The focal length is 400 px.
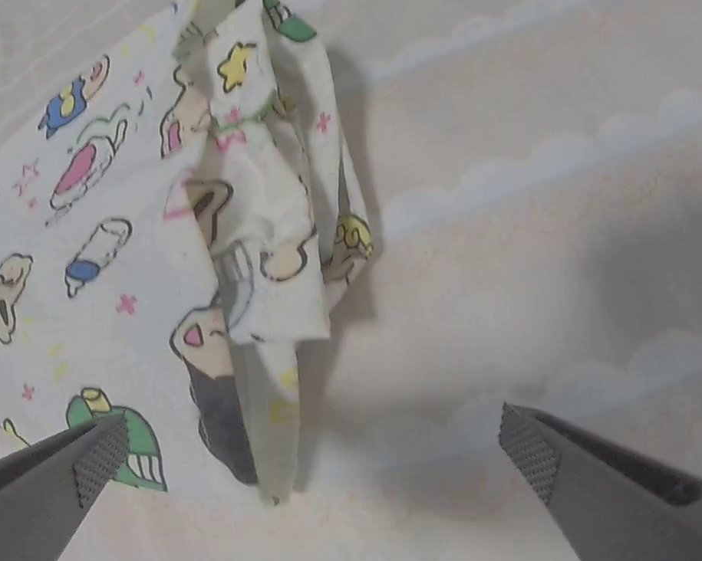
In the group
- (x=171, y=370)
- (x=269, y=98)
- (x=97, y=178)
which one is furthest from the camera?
(x=97, y=178)

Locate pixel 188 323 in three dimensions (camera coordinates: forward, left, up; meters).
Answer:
(0.110, 0.047, -0.013)

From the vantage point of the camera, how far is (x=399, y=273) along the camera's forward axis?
0.139m

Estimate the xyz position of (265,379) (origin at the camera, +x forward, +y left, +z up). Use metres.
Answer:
(0.119, 0.026, -0.031)

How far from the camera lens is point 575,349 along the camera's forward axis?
0.116 m

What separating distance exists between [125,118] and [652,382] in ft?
0.751

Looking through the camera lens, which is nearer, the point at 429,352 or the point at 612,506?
the point at 612,506

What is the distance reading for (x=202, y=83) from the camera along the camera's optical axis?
0.140 metres

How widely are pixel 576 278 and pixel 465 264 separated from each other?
3.7 cm

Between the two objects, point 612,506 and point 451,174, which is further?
point 451,174

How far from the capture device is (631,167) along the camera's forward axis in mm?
125

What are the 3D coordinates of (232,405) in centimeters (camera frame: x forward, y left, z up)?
(10.6, 3.2, -3.5)

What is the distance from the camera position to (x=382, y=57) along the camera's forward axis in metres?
0.171

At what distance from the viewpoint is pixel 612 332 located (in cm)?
11.4

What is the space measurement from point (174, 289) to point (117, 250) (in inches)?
1.30

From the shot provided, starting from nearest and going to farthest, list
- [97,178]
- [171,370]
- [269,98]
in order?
[171,370]
[269,98]
[97,178]

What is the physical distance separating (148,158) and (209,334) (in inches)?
3.36

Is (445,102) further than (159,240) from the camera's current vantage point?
Yes

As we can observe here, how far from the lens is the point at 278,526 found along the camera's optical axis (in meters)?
0.124

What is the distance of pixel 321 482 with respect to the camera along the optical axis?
125 mm

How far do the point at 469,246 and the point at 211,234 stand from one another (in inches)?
3.40

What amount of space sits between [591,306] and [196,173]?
0.450 ft

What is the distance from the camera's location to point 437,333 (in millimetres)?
129
